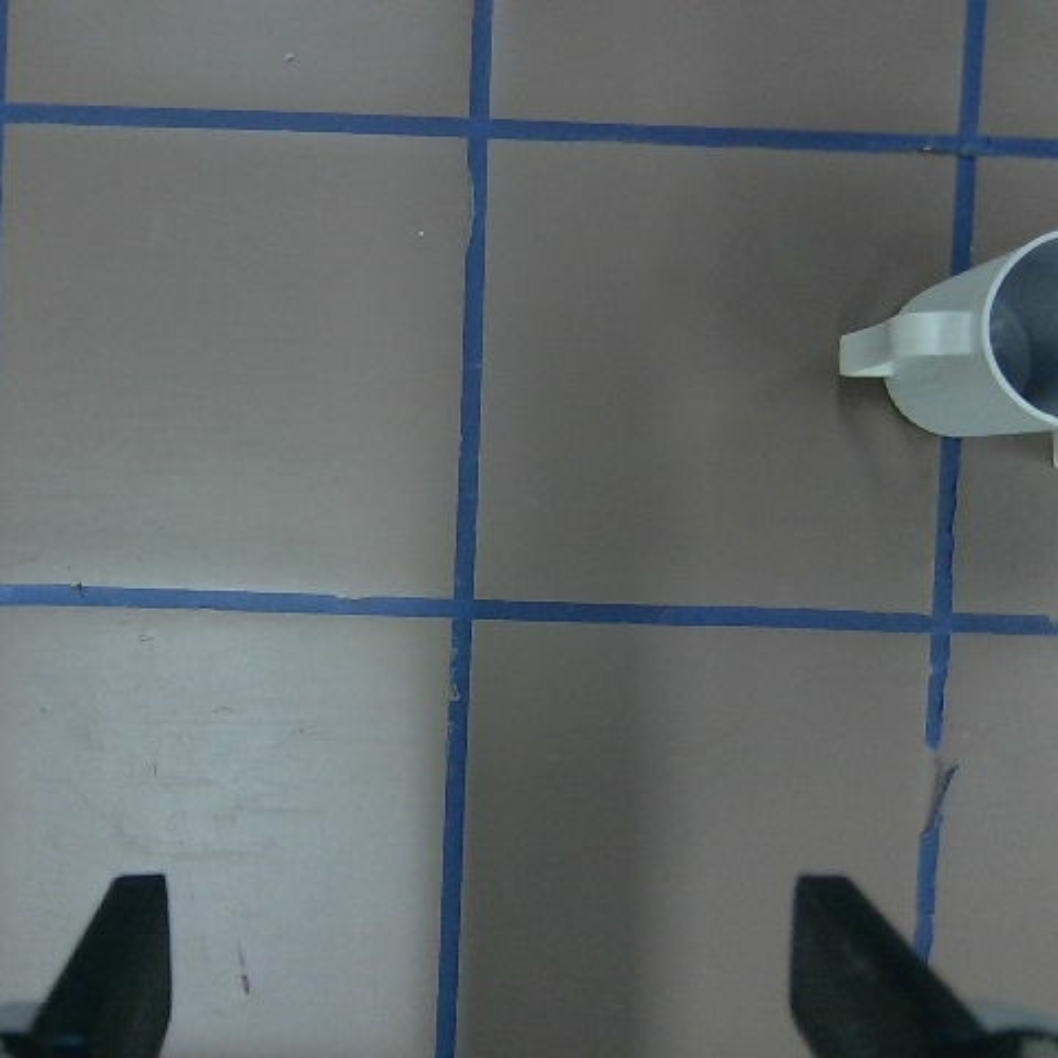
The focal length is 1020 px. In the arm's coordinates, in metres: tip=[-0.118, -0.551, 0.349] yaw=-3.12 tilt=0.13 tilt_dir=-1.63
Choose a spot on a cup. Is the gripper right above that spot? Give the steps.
Cup: at (988, 353)
Spot straight below the gripper: (418, 660)
Error right in the picture ≈ 0.234 m
Error up in the picture ≈ 0.131 m
Picture right, in the arm's axes = (cos(yaw), sin(yaw)) = (cos(-3.12), sin(-3.12)) = (-1.000, -0.022)
Picture up, in the arm's axes = (-sin(yaw), cos(yaw)) = (0.022, -1.000)
Move = error right × picture right + error up × picture up = 0.234 × (-1.000, -0.022) + 0.131 × (0.022, -1.000) = (-0.231, -0.136) m
New position = tip + move = (-0.118, -0.551) + (-0.231, -0.136) = (-0.349, -0.687) m
Length of the move = √((-0.231)² + (-0.136)²) = 0.268 m
Lined up (within 0.02 m)? 0.268 ≥ 0.02, so no
